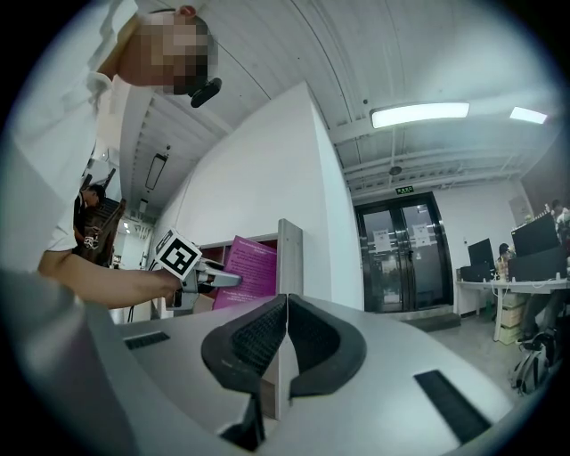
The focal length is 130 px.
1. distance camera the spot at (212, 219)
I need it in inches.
35.0 inches from the camera.
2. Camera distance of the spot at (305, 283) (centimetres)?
It's roughly 41.2 centimetres from the lens.
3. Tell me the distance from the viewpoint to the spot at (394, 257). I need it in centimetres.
233.9 centimetres from the camera.
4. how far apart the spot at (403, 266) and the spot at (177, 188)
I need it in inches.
Looks like 200.2 inches.
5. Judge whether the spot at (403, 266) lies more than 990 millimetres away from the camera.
Yes.
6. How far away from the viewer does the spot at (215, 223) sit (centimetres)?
It's about 84.5 centimetres away.
